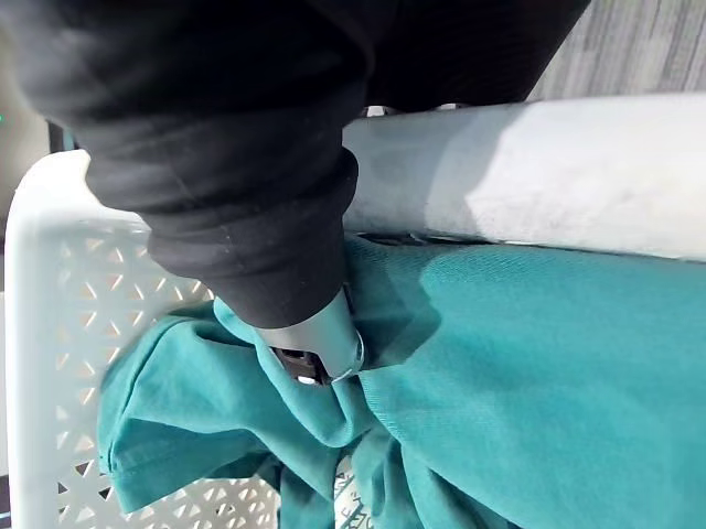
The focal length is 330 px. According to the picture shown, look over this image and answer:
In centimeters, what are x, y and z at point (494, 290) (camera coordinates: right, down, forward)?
(3.3, 0.3, 7.3)

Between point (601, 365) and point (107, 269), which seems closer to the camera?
point (601, 365)

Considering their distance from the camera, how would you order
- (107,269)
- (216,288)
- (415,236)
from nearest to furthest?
(216,288)
(415,236)
(107,269)

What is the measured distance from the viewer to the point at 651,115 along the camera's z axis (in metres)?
0.054

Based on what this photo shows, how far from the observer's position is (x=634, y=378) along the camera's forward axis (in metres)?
0.066

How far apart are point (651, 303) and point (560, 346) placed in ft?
0.058

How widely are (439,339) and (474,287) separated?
1.9 centimetres

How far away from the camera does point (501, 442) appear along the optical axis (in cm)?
8.6

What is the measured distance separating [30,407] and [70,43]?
13.9 cm

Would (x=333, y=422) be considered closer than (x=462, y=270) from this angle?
No

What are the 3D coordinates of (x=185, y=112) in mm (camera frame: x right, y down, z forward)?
(-19, -20, 41)

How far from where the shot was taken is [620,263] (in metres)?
0.065

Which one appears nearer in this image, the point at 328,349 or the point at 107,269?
the point at 328,349

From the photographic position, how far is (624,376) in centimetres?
6.6

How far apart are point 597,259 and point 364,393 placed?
2.79 inches

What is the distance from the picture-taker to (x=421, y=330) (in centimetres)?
8.7

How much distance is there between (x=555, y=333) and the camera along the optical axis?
70mm

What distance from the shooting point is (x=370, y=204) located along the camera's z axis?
0.080m

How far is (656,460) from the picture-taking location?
0.066 metres

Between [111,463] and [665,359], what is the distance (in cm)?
17.2

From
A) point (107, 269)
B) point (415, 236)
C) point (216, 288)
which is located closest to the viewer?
point (216, 288)

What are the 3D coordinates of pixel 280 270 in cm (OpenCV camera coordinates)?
(-1.1, -0.1, 5.8)

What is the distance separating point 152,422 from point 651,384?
5.88 inches
